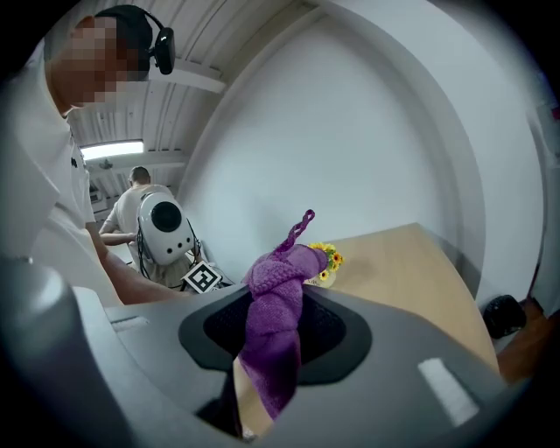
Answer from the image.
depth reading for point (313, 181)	37.0 inches.
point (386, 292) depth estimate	12.0 inches.
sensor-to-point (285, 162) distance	41.0 inches.
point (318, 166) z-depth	34.8 inches.
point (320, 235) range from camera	39.9 inches.
